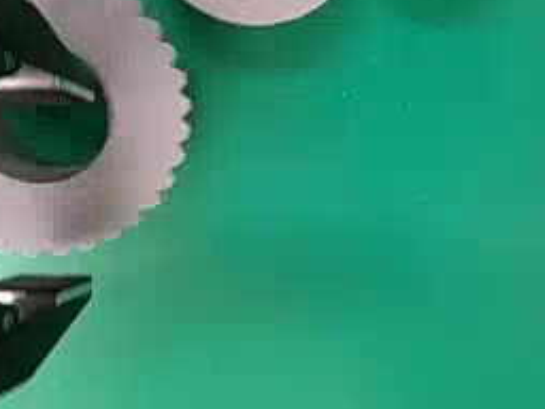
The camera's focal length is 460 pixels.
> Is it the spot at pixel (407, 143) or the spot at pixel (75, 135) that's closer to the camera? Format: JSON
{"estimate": "spot at pixel (75, 135)"}
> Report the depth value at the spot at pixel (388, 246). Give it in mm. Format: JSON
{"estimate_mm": 308}
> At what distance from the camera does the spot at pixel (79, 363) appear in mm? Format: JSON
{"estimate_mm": 274}
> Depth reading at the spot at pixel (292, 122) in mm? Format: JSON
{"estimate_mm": 262}
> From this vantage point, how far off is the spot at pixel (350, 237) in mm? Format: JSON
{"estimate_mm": 297}
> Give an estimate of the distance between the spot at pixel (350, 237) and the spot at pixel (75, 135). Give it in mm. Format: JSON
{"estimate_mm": 172}
